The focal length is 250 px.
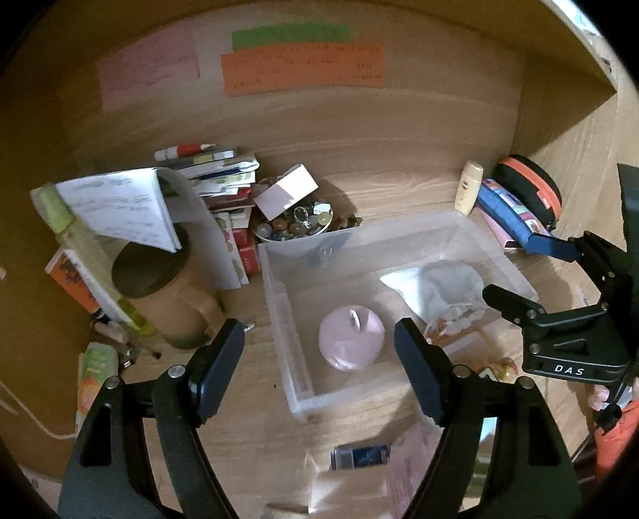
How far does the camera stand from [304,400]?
13.4cm

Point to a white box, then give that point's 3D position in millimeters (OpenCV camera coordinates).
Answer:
(286, 191), at (-38, -76, 275)

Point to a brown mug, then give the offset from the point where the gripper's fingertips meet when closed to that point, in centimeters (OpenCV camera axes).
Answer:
(167, 291), offset (-12.4, -0.8, 4.2)

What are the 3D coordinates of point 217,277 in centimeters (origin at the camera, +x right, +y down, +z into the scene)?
(-12.6, 2.4, 28.4)

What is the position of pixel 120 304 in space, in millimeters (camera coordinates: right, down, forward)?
(-214, 50, 196)

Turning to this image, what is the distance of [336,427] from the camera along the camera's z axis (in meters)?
0.180

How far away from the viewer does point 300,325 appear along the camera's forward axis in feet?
0.859

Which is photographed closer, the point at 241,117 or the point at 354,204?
the point at 241,117

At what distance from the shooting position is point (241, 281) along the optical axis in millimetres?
302

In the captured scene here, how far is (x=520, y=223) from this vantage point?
29.0 centimetres

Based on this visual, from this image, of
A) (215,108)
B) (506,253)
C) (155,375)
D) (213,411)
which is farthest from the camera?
(506,253)

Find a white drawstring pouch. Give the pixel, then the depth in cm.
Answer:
(447, 288), 23.2 cm

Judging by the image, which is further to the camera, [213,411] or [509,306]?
[509,306]

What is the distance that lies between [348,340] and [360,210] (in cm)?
25.6

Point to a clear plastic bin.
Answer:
[276, 279]

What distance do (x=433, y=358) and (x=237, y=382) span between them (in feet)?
0.663

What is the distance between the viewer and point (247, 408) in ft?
0.633

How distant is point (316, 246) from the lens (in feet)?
0.844

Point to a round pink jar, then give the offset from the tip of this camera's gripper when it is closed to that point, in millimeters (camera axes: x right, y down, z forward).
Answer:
[352,337], offset (28, 33, 70)

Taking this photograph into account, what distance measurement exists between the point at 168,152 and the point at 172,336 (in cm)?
22.6

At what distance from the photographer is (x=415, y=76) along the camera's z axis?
260 mm

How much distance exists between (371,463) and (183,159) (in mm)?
367
